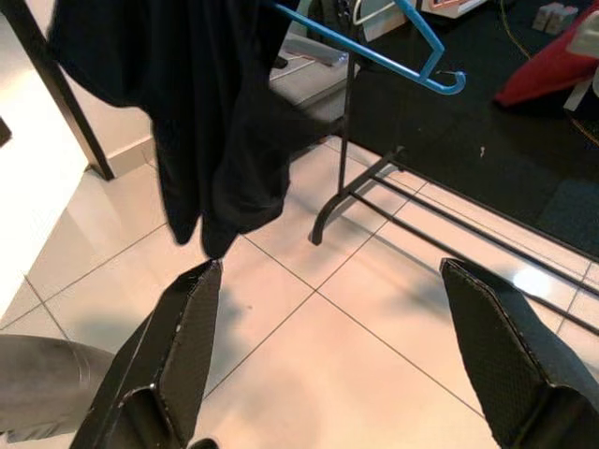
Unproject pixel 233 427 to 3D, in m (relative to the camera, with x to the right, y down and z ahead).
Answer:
(-0.135, 0.429, 0.784)

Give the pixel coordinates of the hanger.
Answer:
[377,59]

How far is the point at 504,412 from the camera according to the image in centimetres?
7.5

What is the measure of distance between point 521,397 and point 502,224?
1223 millimetres

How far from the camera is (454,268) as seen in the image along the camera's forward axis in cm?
10.5

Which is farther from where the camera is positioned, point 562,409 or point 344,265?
point 344,265

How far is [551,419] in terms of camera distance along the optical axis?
0.07m

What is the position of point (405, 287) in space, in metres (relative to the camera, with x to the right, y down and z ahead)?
(0.283, 0.175, 0.999)

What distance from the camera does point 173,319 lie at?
0.08m

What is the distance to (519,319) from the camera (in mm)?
80

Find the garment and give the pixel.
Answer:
[207,112]

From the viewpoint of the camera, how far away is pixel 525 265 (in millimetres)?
1037

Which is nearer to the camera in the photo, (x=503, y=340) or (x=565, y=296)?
(x=503, y=340)

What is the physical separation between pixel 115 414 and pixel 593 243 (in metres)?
1.33

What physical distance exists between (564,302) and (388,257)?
1.471 feet

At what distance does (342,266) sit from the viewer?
1066mm

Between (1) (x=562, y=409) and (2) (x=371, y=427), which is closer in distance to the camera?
(1) (x=562, y=409)

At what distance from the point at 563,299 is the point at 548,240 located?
0.20 m

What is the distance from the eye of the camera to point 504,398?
2.98 inches
